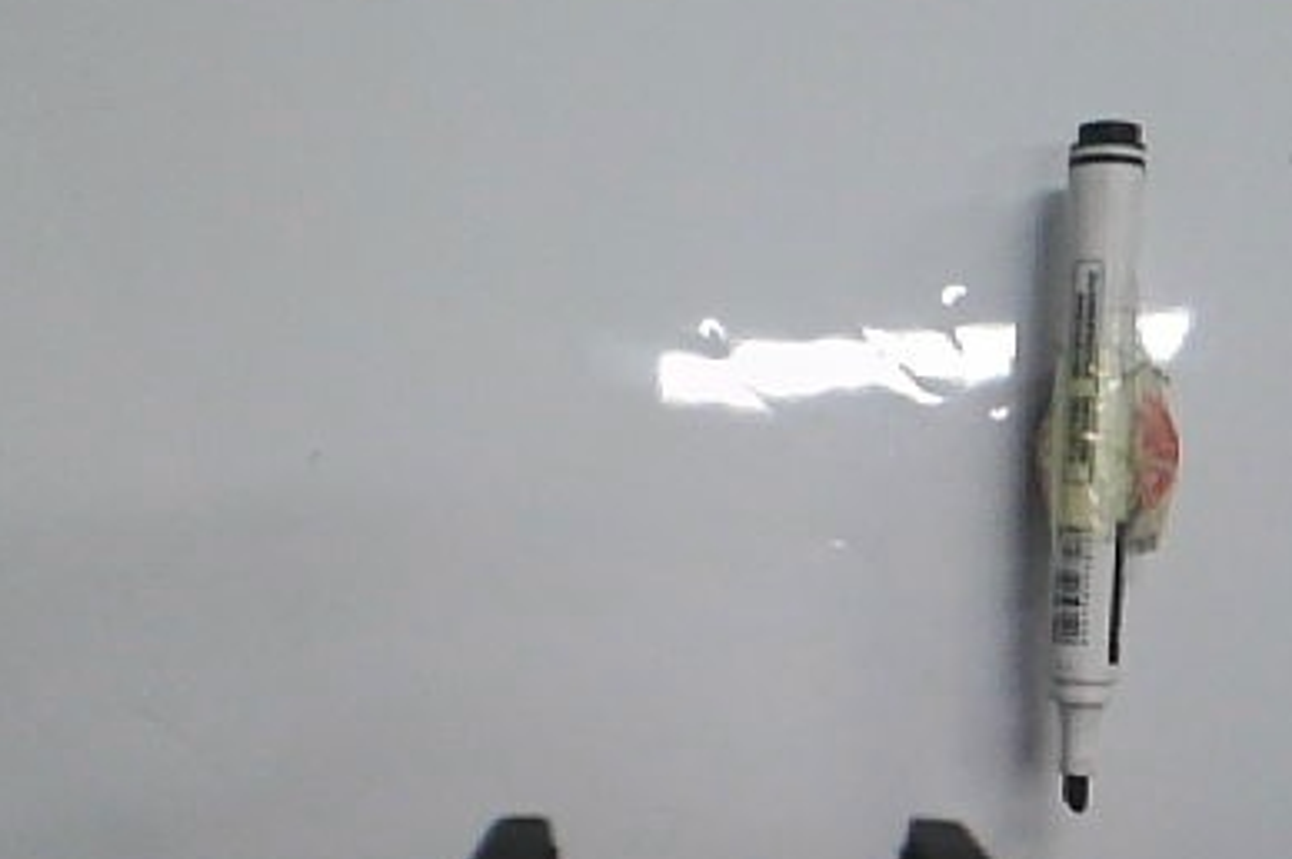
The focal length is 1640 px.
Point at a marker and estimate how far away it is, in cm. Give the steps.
Location: (1087, 454)
Opposite edges: (1076, 810), (1104, 122)
Size in pixels = √((1104 − 1076)² + (810 − 122)²) = 689 px
Actual size ≈ 13.9 cm
Depth = focal length × actual size ÷ size in pixels = 1640 × 13.9 ÷ 689 = 33.1 cm
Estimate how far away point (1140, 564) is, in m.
0.352
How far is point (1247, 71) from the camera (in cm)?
35.4
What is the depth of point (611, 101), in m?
0.345
